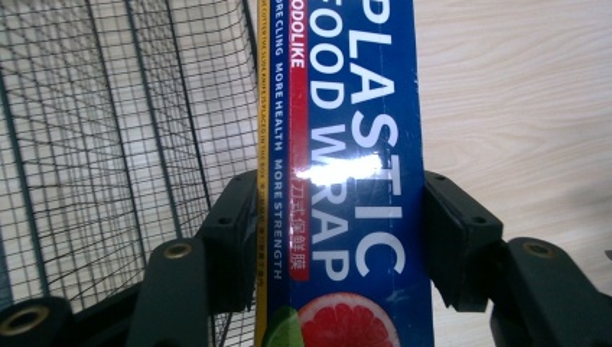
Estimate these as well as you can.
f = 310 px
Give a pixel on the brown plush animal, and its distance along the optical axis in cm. No brown plush animal in this image
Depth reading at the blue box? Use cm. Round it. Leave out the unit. 8
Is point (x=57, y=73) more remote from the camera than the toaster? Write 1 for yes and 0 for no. Not in frame
